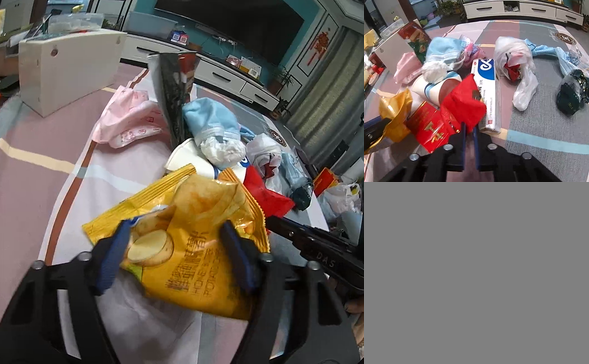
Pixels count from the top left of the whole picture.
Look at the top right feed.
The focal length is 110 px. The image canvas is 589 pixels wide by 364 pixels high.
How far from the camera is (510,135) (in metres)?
0.137

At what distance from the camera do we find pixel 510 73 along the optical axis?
0.165m

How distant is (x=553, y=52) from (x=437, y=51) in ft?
0.743

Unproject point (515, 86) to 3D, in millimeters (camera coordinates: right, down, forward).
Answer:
(67, -9, 182)

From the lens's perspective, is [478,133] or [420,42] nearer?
[478,133]

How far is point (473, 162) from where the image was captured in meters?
0.122

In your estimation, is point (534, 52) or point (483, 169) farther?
point (534, 52)

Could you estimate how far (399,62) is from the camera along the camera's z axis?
0.705 feet

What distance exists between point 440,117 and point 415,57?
158 mm

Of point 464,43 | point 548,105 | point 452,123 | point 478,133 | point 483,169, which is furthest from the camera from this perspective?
point 464,43

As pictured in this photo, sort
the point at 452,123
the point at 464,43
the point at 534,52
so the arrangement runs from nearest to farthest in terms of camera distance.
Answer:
the point at 452,123 → the point at 464,43 → the point at 534,52

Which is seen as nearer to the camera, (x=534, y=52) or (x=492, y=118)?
(x=492, y=118)

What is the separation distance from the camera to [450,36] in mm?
371

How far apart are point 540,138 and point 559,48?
0.173 metres

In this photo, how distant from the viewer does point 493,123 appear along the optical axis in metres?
0.129

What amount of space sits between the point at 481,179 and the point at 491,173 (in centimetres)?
1.4

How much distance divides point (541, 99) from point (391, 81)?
403mm

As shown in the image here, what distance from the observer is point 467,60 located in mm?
198

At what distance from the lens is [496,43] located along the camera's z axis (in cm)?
17.5

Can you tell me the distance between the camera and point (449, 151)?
0.071 meters

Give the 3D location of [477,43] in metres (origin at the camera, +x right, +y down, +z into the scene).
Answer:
(0.005, -0.134, 0.295)

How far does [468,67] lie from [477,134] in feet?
0.510

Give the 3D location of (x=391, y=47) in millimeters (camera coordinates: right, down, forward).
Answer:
(-264, -143, 259)
